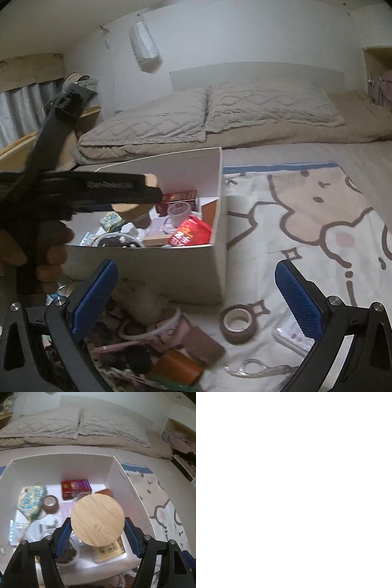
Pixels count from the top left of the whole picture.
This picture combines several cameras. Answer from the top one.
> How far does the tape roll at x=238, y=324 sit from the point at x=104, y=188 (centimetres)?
about 17.9cm
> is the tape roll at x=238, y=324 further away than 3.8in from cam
yep
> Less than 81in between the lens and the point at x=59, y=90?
yep
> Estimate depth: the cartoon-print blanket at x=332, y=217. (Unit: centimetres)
about 27.8cm
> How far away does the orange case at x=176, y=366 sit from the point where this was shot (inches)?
about 5.1in
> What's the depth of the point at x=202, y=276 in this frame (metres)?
about 0.171m
